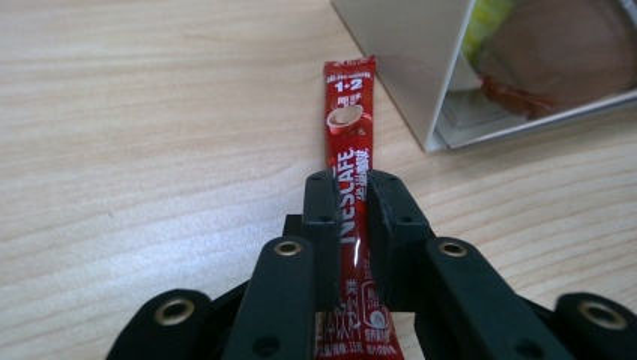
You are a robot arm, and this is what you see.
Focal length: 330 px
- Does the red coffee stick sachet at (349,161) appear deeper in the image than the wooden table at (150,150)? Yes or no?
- No
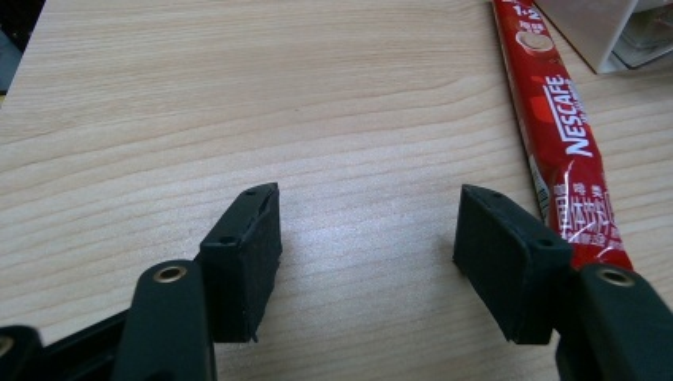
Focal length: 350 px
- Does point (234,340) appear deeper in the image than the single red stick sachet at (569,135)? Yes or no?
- No
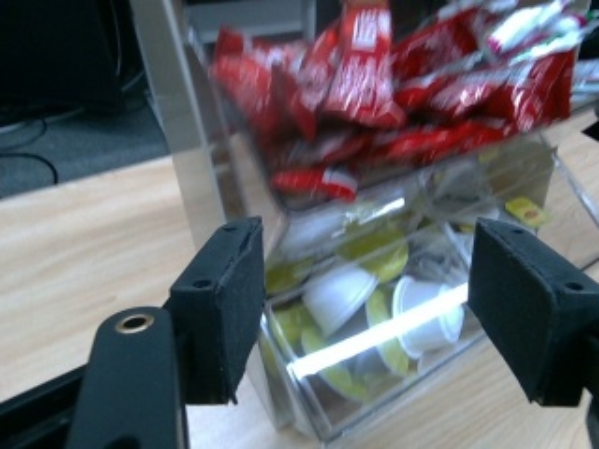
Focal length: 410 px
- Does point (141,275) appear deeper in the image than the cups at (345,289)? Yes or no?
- Yes
